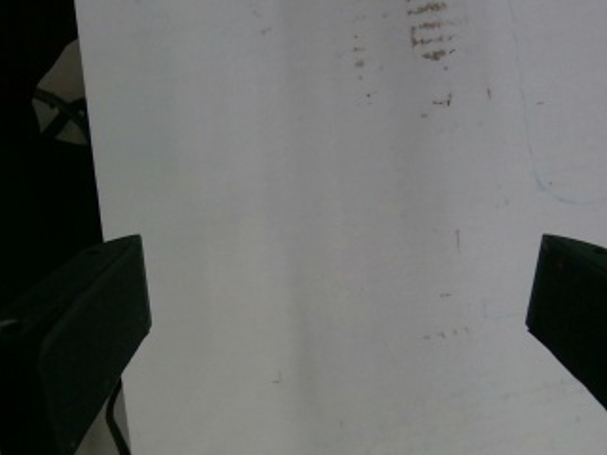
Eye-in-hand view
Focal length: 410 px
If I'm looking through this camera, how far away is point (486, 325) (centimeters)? About 29.3 cm.
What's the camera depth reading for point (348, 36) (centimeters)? About 28.5 cm.
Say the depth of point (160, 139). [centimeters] About 27.3 cm.
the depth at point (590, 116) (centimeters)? About 30.1 cm.
